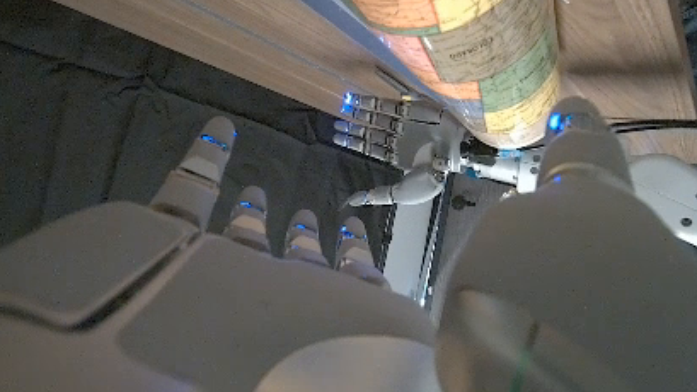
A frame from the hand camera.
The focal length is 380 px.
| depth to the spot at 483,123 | 30.1 cm |
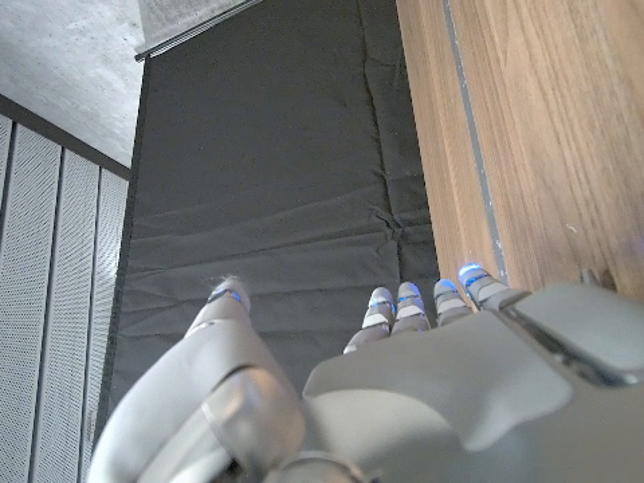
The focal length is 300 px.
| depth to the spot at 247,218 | 78.7 cm |
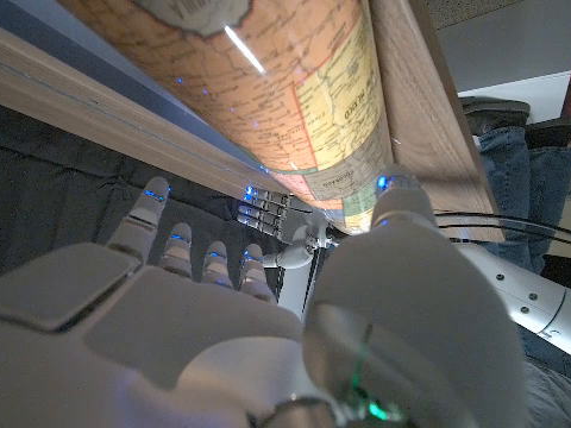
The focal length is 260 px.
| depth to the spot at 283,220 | 50.4 cm |
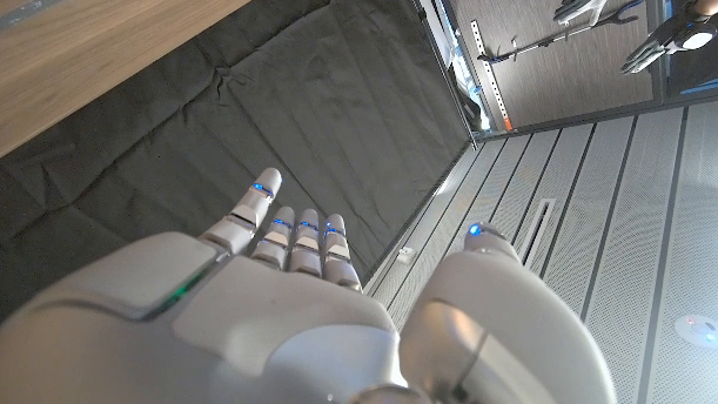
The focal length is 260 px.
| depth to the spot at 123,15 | 34.1 cm |
